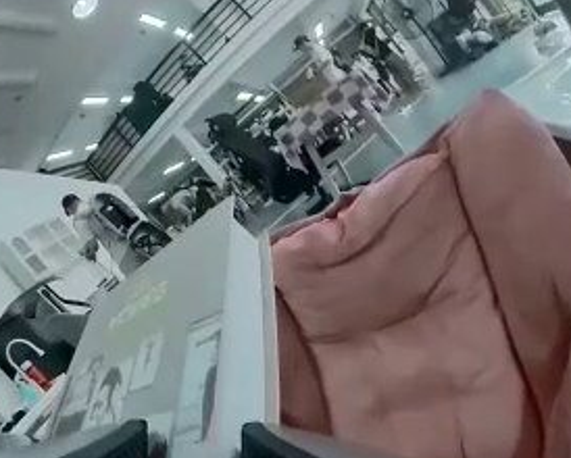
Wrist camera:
[request] Are the camera and the sofa near (476, 311) separated by more than 0.7 m? Answer in JSON.
[reply] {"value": false}
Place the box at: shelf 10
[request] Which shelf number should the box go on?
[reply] Shelf 10
[request] Does point (176, 150) sit beyond the 5.2 m mark from the camera? Answer in JSON.
[reply] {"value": true}
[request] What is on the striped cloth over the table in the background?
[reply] The cloth is checkered, not striped.
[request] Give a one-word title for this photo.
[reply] Workshop
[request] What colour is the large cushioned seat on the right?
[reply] It is a dusty pink, close to salmon.
[request] Distance to point (365, 63) exceeds distance to point (61, 261) by how much? Use meters. Answer in JSON.
[reply] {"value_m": 2.80}
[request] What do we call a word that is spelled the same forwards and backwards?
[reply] It is called a palindrome.
[request] Distance of point (447, 354) from the lens? Use meters. Answer in JSON.
[reply] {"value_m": 0.48}
